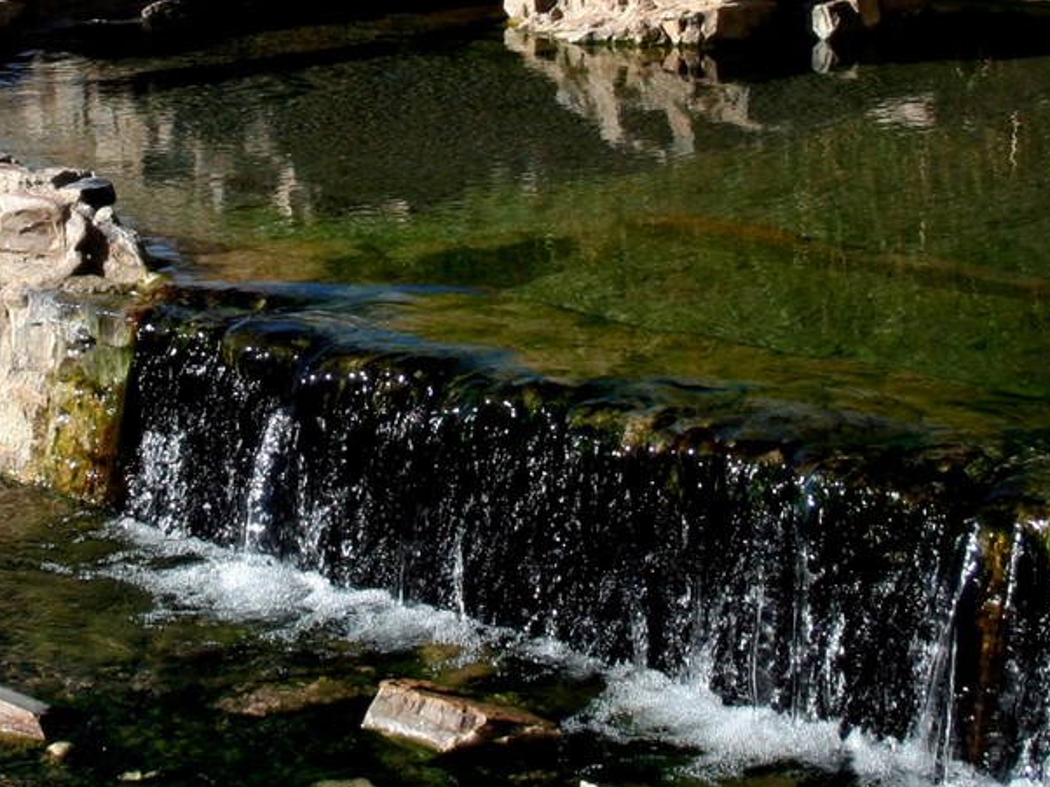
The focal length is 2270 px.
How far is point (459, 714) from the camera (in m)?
3.115
